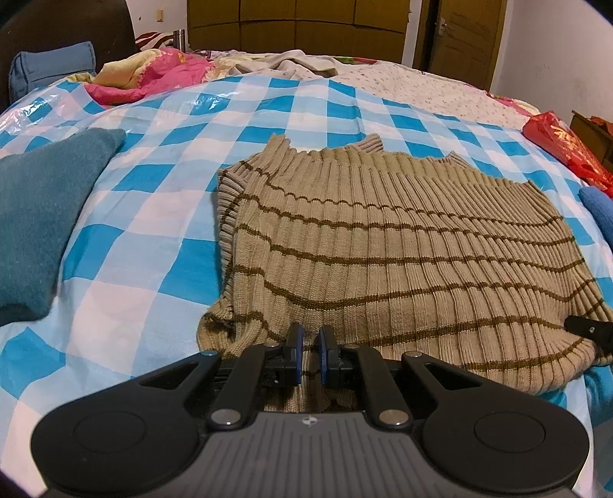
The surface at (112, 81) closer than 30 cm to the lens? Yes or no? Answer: no
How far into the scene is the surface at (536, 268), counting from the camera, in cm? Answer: Roughly 17.4 cm from the viewpoint.
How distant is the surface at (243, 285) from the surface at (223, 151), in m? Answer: ~0.205 m
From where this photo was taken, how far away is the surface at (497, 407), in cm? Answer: I'd estimate 5.4 cm.
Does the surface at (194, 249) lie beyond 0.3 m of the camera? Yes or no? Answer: no
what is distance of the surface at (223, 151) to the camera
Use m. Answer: Roughly 0.287 m.
